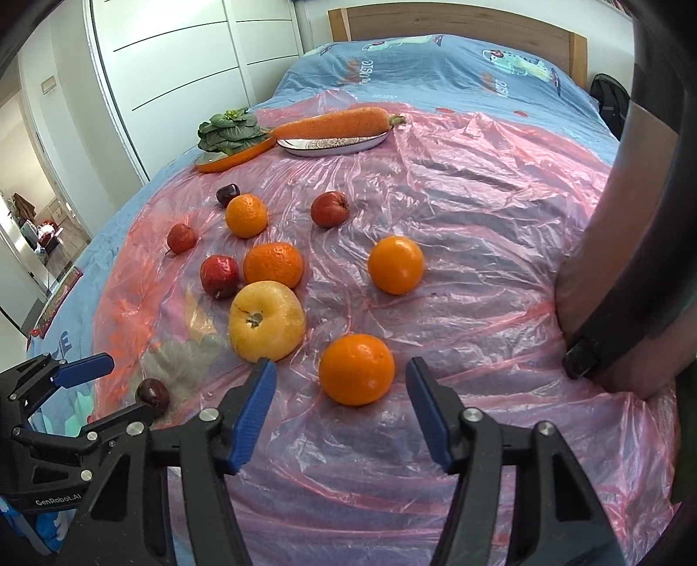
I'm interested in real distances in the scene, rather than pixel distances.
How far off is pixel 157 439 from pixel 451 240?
0.696ft

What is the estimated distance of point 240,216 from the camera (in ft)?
0.770

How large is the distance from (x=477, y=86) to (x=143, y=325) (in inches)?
43.50

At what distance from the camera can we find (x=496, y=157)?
0.866 ft

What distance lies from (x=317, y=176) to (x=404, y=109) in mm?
272

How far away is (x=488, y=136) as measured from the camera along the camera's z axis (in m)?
0.320

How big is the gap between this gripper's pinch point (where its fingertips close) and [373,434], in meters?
0.039

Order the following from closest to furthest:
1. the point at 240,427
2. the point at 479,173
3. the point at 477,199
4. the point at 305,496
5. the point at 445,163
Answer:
the point at 240,427
the point at 305,496
the point at 477,199
the point at 479,173
the point at 445,163

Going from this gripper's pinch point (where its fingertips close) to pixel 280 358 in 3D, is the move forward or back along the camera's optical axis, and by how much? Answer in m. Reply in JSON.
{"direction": "forward", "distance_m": 0.028}

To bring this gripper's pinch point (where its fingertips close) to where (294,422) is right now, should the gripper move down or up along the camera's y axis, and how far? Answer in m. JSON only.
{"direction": "down", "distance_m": 0.033}

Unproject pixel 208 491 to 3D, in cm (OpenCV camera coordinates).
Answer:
(-3.1, 4.7, 4.4)

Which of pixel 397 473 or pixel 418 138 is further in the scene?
pixel 418 138

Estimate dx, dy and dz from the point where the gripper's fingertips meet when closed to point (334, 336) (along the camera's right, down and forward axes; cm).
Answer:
(-0.5, -0.9, 3.5)

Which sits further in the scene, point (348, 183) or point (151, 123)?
point (151, 123)

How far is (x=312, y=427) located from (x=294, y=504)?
44 millimetres

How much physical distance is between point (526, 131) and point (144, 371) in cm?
62.6

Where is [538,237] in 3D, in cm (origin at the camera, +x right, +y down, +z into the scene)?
(16.7, -4.6, 17.8)

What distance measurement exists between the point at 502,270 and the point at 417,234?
0.072 metres

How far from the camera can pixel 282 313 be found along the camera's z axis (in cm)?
15.5

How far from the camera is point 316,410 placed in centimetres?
13.4

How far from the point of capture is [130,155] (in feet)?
2.155

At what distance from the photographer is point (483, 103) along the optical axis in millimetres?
505

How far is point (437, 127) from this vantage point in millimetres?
358

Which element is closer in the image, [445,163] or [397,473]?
[397,473]

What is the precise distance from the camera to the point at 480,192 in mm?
216

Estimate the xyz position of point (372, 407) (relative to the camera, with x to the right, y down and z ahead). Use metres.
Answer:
(0.017, 0.060, 0.130)

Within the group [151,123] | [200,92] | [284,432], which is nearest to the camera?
[284,432]
